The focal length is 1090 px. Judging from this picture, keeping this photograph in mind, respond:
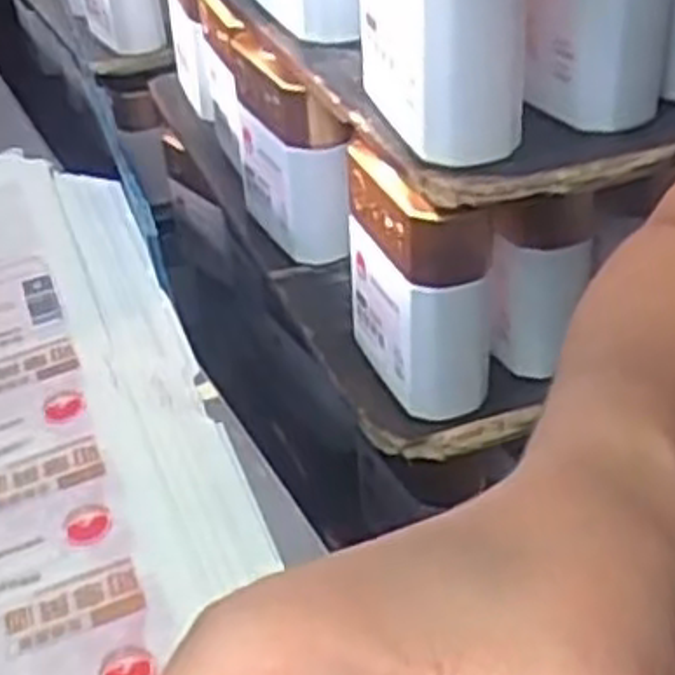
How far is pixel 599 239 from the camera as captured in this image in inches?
24.48

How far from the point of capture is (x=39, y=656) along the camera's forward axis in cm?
36.1

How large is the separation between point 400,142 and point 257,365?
51.8 centimetres

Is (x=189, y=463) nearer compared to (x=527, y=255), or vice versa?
(x=189, y=463)

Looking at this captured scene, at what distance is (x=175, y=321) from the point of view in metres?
0.490

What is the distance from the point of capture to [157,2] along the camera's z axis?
1206 millimetres

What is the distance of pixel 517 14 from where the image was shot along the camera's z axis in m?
0.471

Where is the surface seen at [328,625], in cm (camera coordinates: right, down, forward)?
(-0.1, 3.9, 14.8)

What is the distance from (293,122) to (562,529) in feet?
1.959

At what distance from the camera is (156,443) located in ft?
1.411

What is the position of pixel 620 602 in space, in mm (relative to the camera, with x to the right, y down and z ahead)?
(40, 38, 152)

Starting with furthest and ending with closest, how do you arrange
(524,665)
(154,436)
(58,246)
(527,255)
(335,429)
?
1. (335,429)
2. (527,255)
3. (58,246)
4. (154,436)
5. (524,665)

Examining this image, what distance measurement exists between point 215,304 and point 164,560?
85.4 cm

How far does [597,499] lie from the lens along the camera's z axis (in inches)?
6.91

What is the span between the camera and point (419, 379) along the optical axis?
646 millimetres

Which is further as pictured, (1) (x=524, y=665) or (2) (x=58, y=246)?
(2) (x=58, y=246)

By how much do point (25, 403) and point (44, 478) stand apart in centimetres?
4.8

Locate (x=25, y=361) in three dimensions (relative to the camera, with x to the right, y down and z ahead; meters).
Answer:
(-0.135, 0.011, 0.486)

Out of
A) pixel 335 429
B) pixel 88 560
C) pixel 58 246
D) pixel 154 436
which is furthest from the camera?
pixel 335 429

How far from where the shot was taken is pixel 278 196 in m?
0.786

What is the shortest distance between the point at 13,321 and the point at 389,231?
0.203 metres

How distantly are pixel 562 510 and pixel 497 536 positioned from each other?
0.013 meters

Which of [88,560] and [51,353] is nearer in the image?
[88,560]
